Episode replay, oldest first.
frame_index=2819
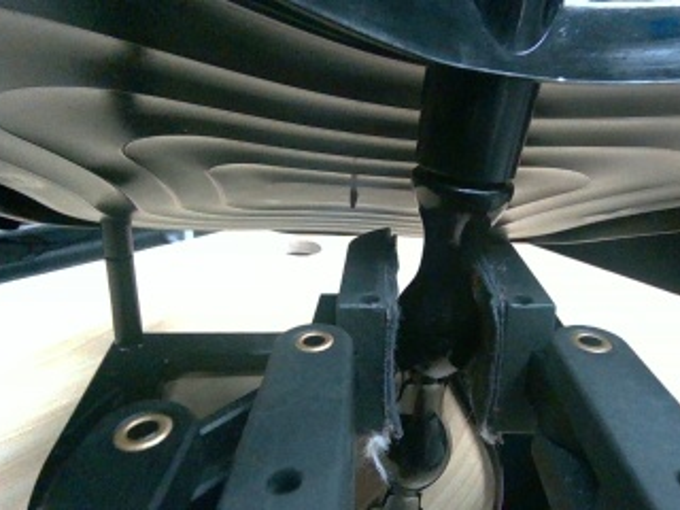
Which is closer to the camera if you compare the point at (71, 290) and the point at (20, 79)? The closer one is the point at (20, 79).
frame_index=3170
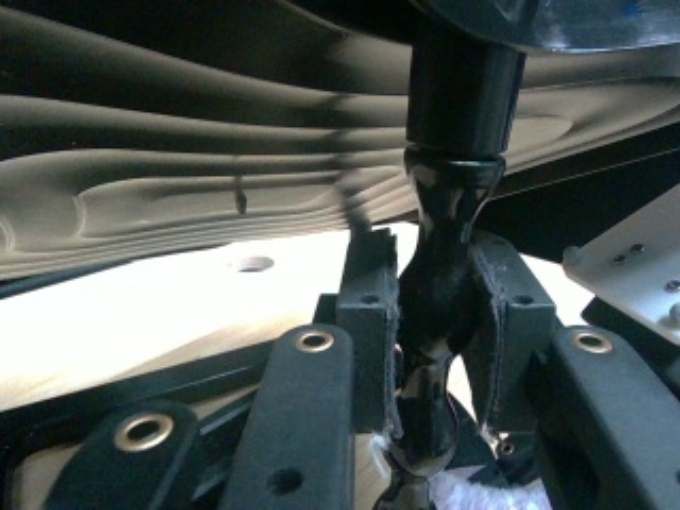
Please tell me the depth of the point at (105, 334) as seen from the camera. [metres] Roughly 0.372 m.
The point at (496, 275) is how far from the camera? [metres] About 0.083 m from the camera.
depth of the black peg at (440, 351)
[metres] Roughly 0.090 m from the viewpoint.
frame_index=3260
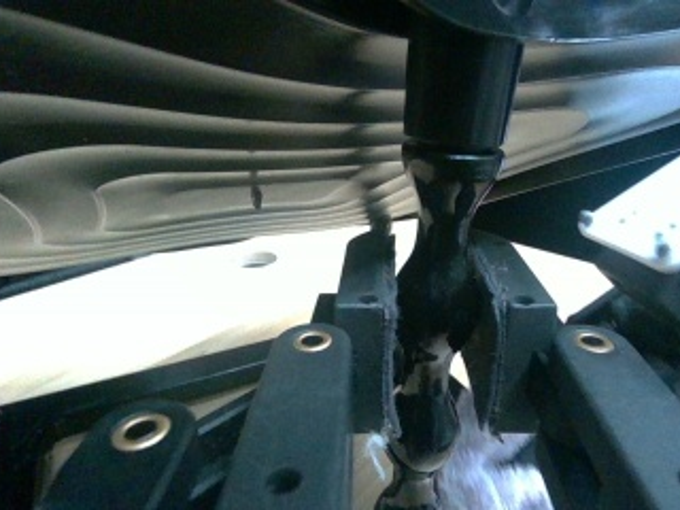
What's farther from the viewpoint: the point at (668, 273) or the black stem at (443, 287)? The point at (668, 273) is the more distant one.
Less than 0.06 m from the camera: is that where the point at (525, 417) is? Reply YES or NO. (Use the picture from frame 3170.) NO
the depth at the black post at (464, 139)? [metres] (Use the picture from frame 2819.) The black post at (464, 139) sits about 0.073 m away.
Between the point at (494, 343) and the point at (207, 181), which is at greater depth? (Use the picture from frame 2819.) I'd go with the point at (207, 181).
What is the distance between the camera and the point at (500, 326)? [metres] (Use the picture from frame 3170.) Approximately 0.075 m.
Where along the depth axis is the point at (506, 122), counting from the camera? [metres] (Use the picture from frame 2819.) Approximately 0.071 m.
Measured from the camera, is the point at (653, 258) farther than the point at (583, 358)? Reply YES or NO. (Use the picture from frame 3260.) YES
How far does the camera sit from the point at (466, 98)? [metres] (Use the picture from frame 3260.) The camera is 0.068 m from the point at (466, 98).
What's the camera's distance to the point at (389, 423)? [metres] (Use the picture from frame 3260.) It's 0.080 m away.
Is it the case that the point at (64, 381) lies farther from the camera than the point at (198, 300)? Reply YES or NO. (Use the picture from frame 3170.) NO
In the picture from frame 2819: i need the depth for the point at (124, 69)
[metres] The depth is 0.073 m.
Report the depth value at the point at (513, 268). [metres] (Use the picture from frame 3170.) About 0.086 m.
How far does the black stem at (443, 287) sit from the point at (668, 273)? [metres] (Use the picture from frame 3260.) 0.157 m or so.
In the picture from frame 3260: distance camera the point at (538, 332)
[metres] 0.073 m, roughly.
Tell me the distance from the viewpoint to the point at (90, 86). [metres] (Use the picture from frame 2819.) Roughly 0.078 m.
